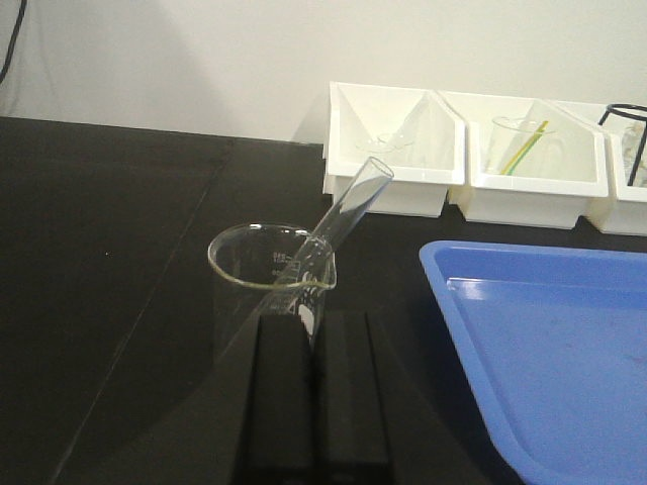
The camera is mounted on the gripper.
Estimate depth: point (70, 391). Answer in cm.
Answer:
About 31.9 centimeters
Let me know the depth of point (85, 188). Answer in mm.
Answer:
About 595 millimeters
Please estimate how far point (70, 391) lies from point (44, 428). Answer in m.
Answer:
About 0.030 meters
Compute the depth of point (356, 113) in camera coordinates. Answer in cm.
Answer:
About 74.3 centimeters
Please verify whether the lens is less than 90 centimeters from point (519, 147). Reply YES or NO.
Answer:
YES
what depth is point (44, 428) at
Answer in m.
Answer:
About 0.292 meters
